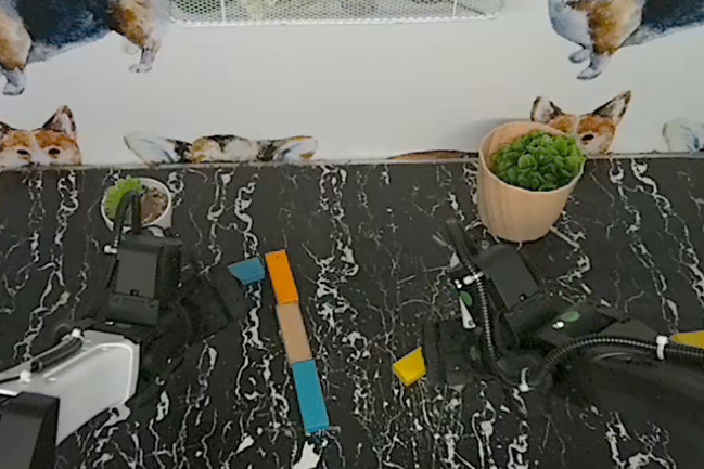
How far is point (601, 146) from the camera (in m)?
1.283
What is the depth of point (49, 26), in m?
1.084
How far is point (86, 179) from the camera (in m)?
1.239
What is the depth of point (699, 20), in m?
1.102
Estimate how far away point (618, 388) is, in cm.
60.5
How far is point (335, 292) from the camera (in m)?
1.092
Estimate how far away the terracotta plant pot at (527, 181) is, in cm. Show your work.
Real size ≈ 13.3 cm
Endpoints: (476, 181), (578, 181)
Size in the image = 578 - 476 = 102 px
Focal length ≈ 810 px
Distance = focal length * real size / size in the image = 810 * 13.3 / 102 = 105.6 cm
